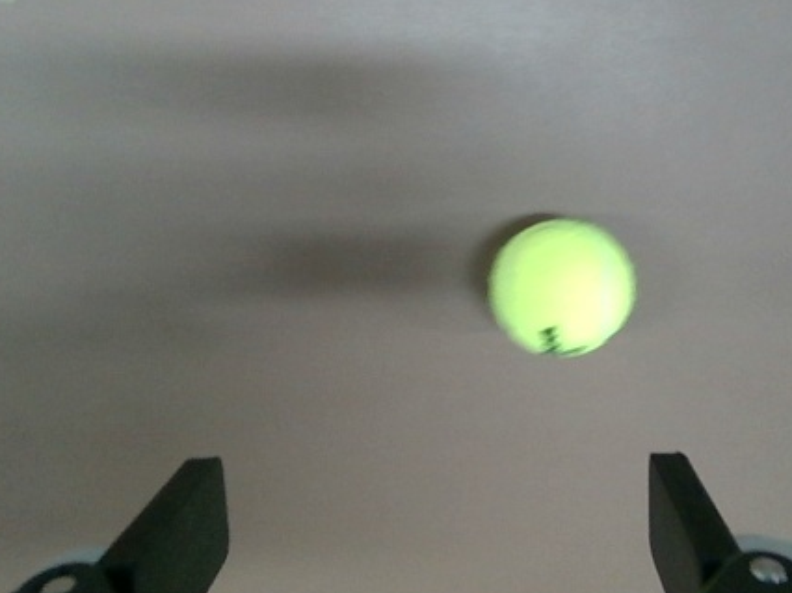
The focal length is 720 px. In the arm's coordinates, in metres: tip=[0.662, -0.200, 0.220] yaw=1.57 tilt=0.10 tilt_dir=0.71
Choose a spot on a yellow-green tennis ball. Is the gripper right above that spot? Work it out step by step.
Yellow-green tennis ball: at (562, 277)
Going straight down, the gripper lands at: (432, 240)
Gap right in the picture ≈ 0.059 m
Gap up in the picture ≈ -0.007 m
Picture right, in the arm's axes = (cos(yaw), sin(yaw)) = (cos(1.57), sin(1.57)) = (0.001, 1.000)
Picture up, in the arm's axes = (-sin(yaw), cos(yaw)) = (-1.000, 0.001)
Move = gap right × picture right + gap up × picture up = 0.059 × (0.001, 1.000) + (-0.007) × (-1.000, 0.001) = (0.007, 0.059) m
Goal = tip + move = (0.662, -0.200) + (0.007, 0.059) = (0.669, -0.141) m
Length of the move = √(0.007² + 0.059²) = 0.059 m
Lined up (within 0.02 m)? 0.059 ≥ 0.02, so no
